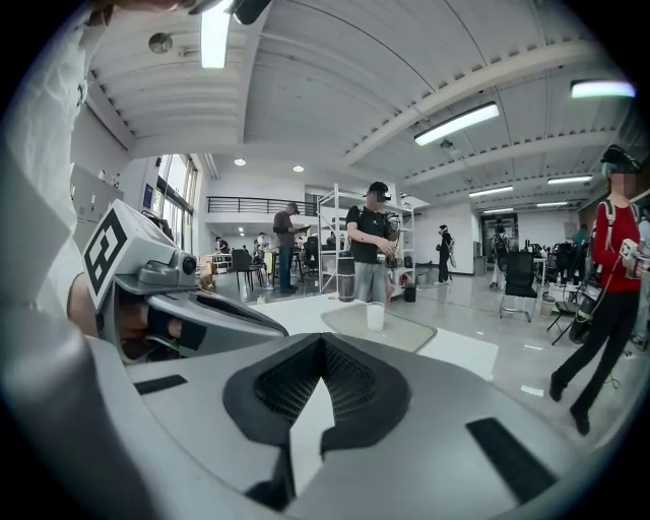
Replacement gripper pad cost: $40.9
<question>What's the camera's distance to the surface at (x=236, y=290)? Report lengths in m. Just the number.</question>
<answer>2.94</answer>
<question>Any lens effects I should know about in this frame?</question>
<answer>Yes, there's strong fisheye distortion and the corners go black.</answer>
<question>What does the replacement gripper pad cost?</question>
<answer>$40.9</answer>
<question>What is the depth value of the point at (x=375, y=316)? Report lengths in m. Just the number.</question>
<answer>0.46</answer>
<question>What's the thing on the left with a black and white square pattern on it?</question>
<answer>It's a white block-shaped piece with a printed marker, like a fiducial tag.</answer>
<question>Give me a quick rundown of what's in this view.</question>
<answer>It's a wide fisheye view of a large indoor workspace, with grey gripper hardware filling the foreground. Several people are standing around, including one in a red top on the right, with chairs and shelving behind them. The ceiling is ribbed and has long lights on it.</answer>
